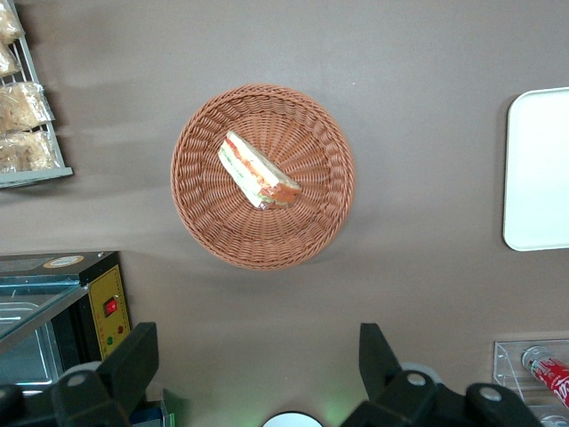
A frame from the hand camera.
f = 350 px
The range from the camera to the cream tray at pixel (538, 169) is 57.1 centimeters.
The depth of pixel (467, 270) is 61.5 centimeters.
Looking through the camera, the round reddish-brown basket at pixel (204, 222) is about 58.5 centimeters away.
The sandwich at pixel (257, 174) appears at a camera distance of 49.0 centimeters.
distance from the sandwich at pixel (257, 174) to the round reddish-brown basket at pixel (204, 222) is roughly 15.4 centimeters
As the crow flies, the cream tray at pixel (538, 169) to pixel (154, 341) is 65.2 centimeters.
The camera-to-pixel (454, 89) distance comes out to 55.2 centimeters.
